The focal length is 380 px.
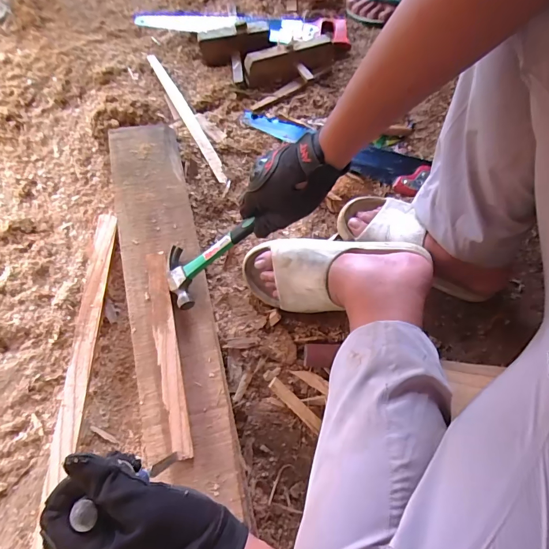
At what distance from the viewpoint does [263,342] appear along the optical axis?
59.7 cm

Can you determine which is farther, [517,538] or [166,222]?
[166,222]

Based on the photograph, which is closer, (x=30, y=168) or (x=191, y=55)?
(x=30, y=168)

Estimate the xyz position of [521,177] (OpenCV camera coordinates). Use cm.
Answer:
(29.2, -11.5, 44.7)

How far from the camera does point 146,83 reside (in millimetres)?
774

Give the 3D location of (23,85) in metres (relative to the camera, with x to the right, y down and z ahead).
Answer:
(-0.516, -0.390, 0.776)

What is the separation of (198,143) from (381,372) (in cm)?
53.8

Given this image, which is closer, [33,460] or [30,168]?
[33,460]

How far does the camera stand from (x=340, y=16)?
2.884ft

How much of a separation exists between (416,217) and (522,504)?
0.425m

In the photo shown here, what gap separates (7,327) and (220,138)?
1.635 ft

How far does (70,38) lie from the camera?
2.709 ft

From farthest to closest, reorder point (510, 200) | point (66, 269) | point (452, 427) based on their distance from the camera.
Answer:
point (66, 269) > point (510, 200) > point (452, 427)

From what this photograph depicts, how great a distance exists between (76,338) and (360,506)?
49.1cm

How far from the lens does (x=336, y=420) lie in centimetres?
41.0

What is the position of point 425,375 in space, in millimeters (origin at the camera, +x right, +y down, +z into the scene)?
(162, 108, 404)

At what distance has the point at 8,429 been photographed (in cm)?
57.5

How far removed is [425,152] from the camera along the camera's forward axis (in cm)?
74.4

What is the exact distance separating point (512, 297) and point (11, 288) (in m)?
0.863

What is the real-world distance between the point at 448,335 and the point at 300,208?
0.360 meters

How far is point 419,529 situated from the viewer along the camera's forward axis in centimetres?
30.3

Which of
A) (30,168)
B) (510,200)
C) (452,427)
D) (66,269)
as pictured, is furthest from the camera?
(30,168)

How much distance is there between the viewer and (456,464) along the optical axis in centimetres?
33.9
